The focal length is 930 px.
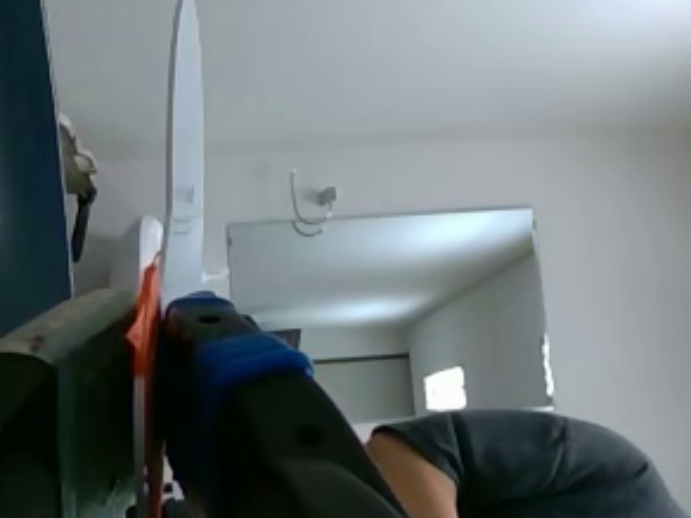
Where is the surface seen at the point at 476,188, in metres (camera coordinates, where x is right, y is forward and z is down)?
(0.411, 3.043, -0.224)

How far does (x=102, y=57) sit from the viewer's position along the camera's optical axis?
224.1 centimetres

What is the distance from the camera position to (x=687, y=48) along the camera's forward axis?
2.511 meters

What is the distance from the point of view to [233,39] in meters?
2.232

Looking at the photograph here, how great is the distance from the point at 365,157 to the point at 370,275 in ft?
1.688

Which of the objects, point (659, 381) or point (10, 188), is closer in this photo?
point (10, 188)

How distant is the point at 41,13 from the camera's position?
2.039 feet

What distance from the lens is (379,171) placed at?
9.959 ft

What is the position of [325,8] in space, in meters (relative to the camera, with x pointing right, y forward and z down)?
(-0.051, 2.134, -0.567)

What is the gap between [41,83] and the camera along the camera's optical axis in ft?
2.089

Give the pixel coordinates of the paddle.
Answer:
[183, 133]

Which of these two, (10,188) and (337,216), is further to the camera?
(337,216)

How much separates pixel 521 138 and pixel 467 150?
178 millimetres

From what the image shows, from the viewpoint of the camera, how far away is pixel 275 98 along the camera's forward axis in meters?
2.629

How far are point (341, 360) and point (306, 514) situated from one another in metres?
3.544

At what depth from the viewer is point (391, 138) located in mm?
2993

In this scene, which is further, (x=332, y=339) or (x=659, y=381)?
(x=332, y=339)
